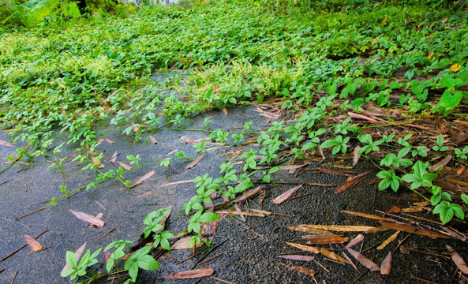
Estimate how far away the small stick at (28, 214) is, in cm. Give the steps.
Edges: (15, 219), (45, 207)
True size ≈ 8.2 cm
Size in pixels = √((45 - 15)² + (219 - 207)²) = 32 px
Focal length ≈ 290 px
Depth = focal length · true size / size in pixels = 290 · 8.2 / 32 = 74.3 cm
